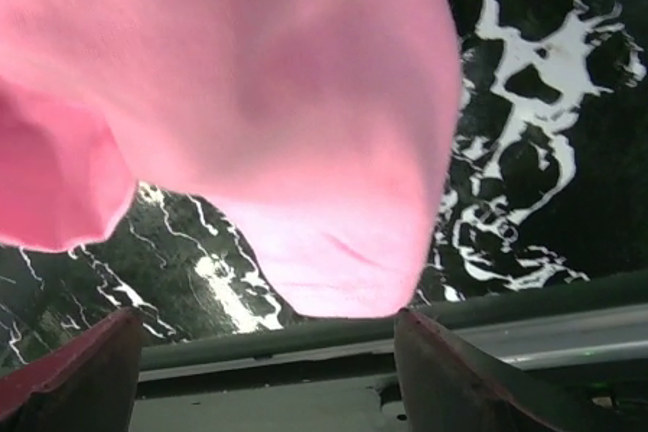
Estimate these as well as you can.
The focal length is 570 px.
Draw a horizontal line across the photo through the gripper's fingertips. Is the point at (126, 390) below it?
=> yes
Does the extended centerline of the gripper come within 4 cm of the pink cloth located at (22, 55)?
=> no
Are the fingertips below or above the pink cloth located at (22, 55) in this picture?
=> below
